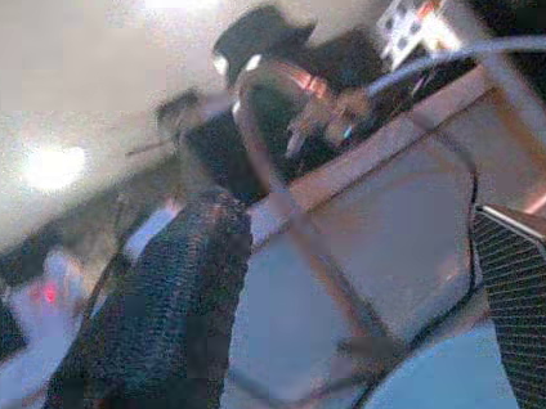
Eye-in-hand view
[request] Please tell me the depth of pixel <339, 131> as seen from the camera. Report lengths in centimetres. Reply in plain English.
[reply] Measured from the camera, pixel <339, 131> is 37.3 cm away.
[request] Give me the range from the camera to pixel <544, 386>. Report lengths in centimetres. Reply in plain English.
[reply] Relative to the camera, pixel <544, 386> sits at a depth of 7.7 cm.
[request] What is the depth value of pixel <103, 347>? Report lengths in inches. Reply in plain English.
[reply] Pixel <103, 347> appears at a camera distance of 2.6 in.
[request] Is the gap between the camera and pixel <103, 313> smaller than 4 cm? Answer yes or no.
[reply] no
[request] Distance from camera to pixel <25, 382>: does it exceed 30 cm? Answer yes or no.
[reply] yes
